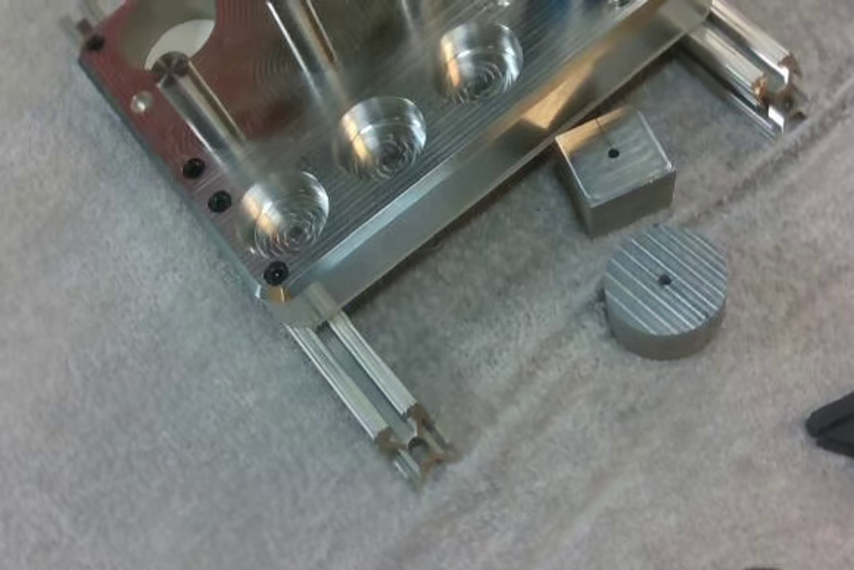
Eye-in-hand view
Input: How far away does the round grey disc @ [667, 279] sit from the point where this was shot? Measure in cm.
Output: Roughly 36.6 cm.
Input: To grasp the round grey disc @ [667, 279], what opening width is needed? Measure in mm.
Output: Roughly 48 mm.
